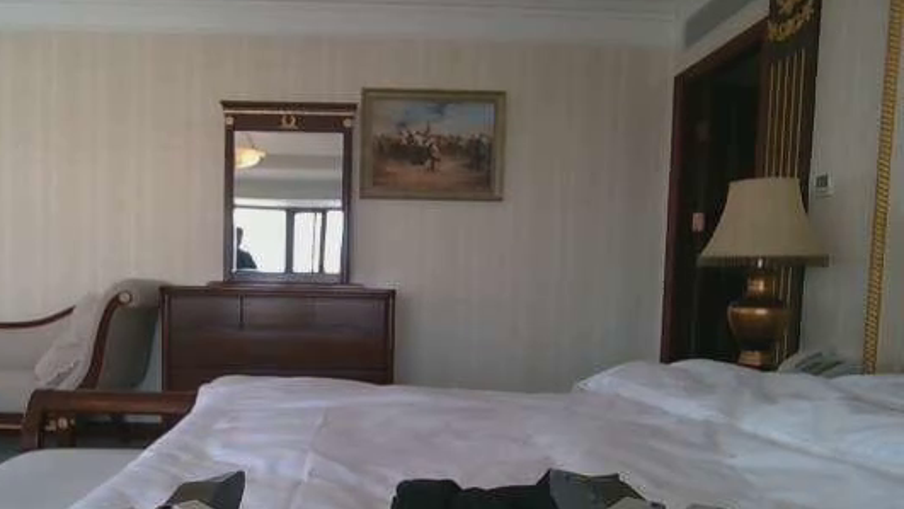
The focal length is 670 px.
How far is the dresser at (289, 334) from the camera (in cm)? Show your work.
Actual size ≈ 111.3 cm
Edges: (162, 338), (392, 332)
Size in the image = √((392 − 162)² + (338 − 332)²) = 230 px
Distance from the camera = focal length × actual size ÷ size in the image = 670 × 111.3 ÷ 230 = 324.2 cm
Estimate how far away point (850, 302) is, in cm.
231.3
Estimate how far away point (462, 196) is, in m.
3.69
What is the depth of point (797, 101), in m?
2.59
